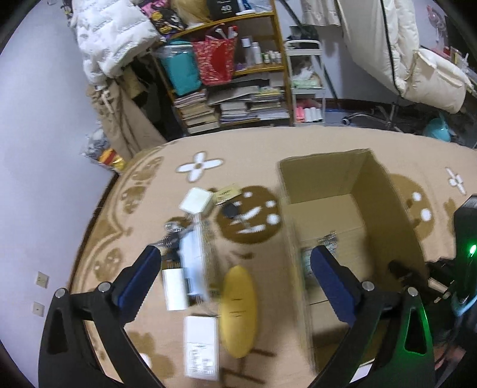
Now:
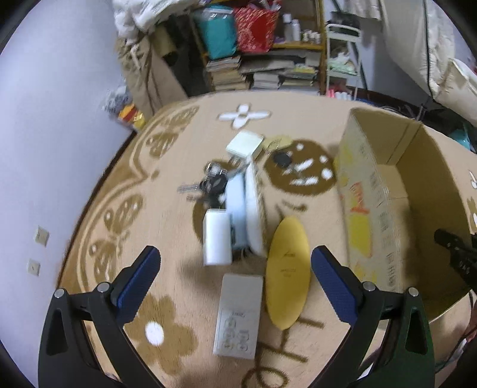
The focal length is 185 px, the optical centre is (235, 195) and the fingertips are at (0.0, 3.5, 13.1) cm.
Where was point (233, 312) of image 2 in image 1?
[195, 345]
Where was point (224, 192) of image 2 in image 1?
[180, 248]
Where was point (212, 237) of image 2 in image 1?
[170, 290]
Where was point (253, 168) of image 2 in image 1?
[201, 226]
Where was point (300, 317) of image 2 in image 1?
[254, 348]
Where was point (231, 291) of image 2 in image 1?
[192, 329]
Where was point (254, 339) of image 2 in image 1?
[214, 366]
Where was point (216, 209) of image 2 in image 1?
[176, 262]
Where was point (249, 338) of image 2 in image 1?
[210, 365]
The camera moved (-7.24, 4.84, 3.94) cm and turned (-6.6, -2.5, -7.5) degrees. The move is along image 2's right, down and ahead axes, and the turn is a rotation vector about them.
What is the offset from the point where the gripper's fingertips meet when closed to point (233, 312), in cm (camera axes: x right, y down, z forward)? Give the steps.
In image 1: (195, 345)
Lens distortion: too large to triangulate
Estimated depth ≈ 18.4 cm
Right of the camera ≈ -0.3 cm
Down from the camera ≈ 13.7 cm
From the fingertips = (right, down, depth) − fingertips = (-0.3, 13.7, 18.4) − (0.0, 3.5, 13.1) = (-0.3, 10.2, 5.3) cm
Is that point where the fingertips would close? no
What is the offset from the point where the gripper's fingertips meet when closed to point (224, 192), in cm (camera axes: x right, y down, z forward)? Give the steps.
In image 1: (180, 248)
Lens distortion: too large to triangulate
Estimated depth ≈ 27.0 cm
Right of the camera = (x − centre x) × depth ÷ focal length = (224 − 235) × 27.0 ÷ 185 = -1.6 cm
Down from the camera = (y − centre y) × depth ÷ focal length = (192 − 195) × 27.0 ÷ 185 = -0.4 cm
From the fingertips = (right, down, depth) − fingertips = (-1.6, -0.4, 27.0) − (0.0, 3.5, 13.1) = (-1.6, -3.9, 13.9) cm
Is that point where the fingertips would close? no
